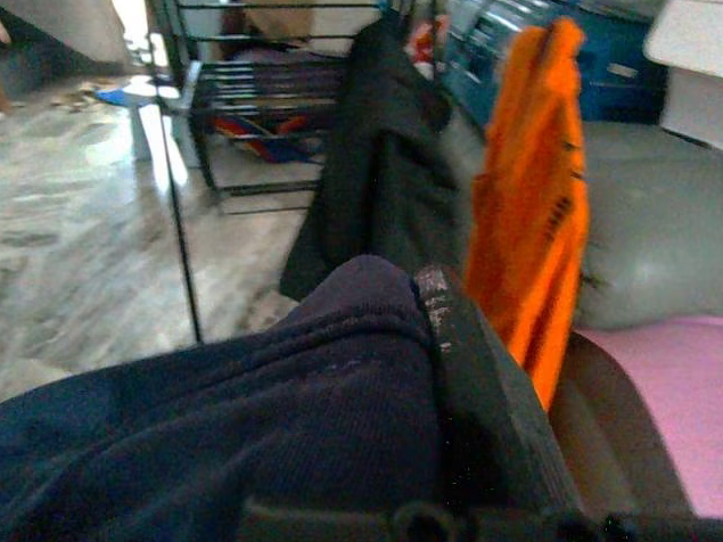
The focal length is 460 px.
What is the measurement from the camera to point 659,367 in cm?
50.0

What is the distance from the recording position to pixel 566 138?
0.40m

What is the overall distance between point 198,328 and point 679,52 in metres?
0.96

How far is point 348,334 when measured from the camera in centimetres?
7.0

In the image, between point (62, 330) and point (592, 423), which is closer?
point (592, 423)

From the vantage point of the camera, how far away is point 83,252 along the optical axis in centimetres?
135.2

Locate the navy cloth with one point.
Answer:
[281,419]

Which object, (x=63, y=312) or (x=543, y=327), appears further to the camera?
(x=63, y=312)

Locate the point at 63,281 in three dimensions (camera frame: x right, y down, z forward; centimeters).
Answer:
(-80.6, 2.9, 124.7)

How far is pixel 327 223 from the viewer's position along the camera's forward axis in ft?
1.49

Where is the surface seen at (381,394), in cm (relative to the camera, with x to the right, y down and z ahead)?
(0.3, 1.7, 6.6)

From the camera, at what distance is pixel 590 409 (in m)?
0.56

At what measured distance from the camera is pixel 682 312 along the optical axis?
0.54 m

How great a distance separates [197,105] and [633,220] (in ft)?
2.65

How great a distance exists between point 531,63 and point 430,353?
42.6cm

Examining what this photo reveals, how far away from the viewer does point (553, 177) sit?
1.352 feet

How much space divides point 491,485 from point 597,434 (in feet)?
1.84

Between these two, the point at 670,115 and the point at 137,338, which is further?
the point at 137,338
